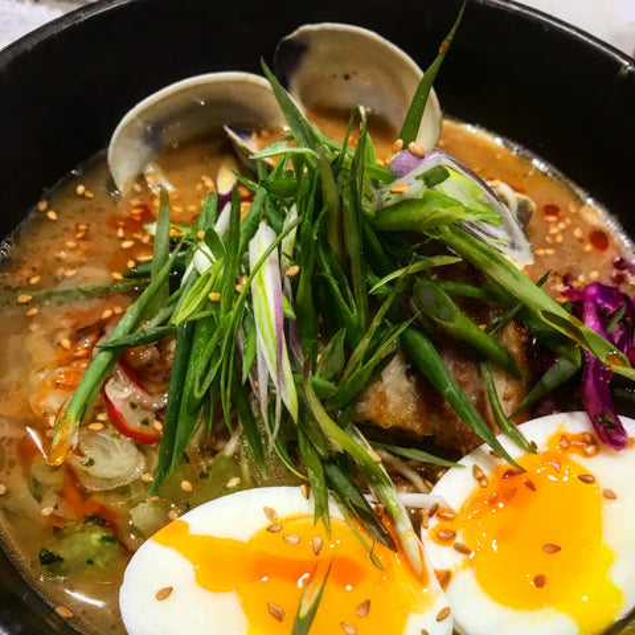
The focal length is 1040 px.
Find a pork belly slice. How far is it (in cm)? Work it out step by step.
Location: (430, 406)
Opposite edges: (355, 420), (529, 372)
Size in pixels = √((529 − 355)² + (420 − 372)²) = 180 px
True size ≈ 3.3 cm
Distance = focal length × true size ÷ size in pixels = 1040 × 3.3 ÷ 180 = 19.1 cm
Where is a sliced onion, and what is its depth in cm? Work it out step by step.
Location: (106, 461)
Opposite edges: (69, 458), (144, 463)
Size in pixels = √((144 − 69)² + (463 − 458)²) = 75 px
True size ≈ 1.4 cm
Distance = focal length × true size ÷ size in pixels = 1040 × 1.4 ÷ 75 = 19.4 cm
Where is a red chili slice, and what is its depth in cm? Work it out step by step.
Location: (130, 410)
Opposite edges: (111, 377), (148, 443)
Size in pixels = √((148 − 111)² + (443 − 377)²) = 76 px
True size ≈ 1.4 cm
Distance = focal length × true size ÷ size in pixels = 1040 × 1.4 ÷ 76 = 19.2 cm
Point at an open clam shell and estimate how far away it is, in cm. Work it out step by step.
Location: (189, 118)
Opposite edges: (109, 150), (270, 86)
Size in pixels = √((270 − 109)² + (150 − 86)²) = 173 px
True size ≈ 3.8 cm
Distance = focal length × true size ÷ size in pixels = 1040 × 3.8 ÷ 173 = 22.8 cm
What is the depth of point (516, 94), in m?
0.241
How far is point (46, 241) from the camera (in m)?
0.227
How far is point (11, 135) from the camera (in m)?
0.215
